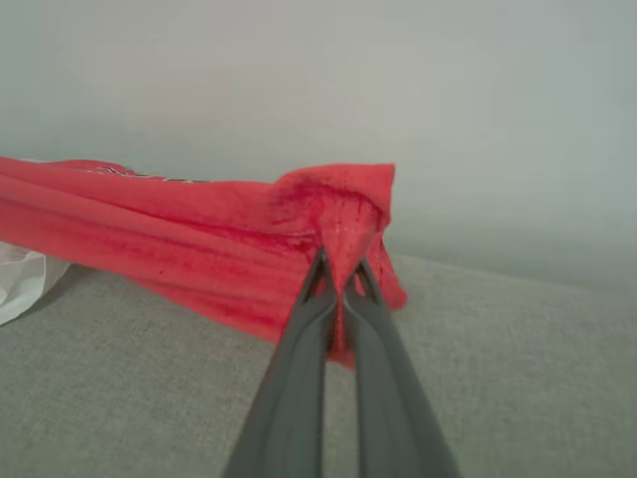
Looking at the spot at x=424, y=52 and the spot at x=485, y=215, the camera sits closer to the spot at x=424, y=52.
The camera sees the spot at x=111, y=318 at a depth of 19.9 centimeters.
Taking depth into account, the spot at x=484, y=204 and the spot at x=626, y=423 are 21.1 centimeters apart.
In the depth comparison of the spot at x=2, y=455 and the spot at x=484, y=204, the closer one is the spot at x=2, y=455.
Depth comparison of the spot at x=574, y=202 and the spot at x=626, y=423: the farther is the spot at x=574, y=202.
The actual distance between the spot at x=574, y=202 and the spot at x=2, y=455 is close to 43.4 centimeters.
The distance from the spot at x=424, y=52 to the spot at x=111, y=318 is 27.7 centimeters.
